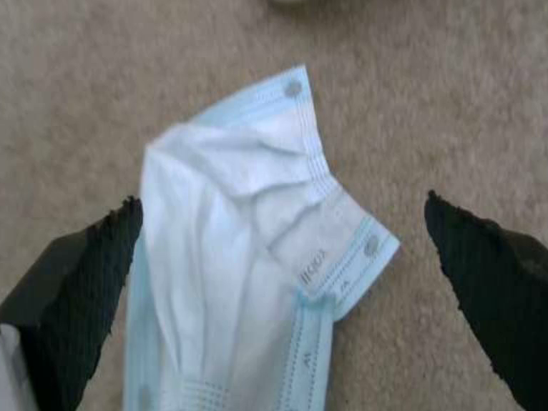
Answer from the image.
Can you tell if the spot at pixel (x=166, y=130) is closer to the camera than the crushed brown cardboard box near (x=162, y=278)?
I don't see the crushed brown cardboard box anywhere in the frame.
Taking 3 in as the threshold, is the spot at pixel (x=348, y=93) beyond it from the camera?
yep
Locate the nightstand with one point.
I'd need a view that shows the nightstand, and this one doesn't.
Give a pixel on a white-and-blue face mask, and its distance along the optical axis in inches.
(x=235, y=269), 5.6 in
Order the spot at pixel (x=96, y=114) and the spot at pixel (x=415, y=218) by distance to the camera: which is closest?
the spot at pixel (x=415, y=218)
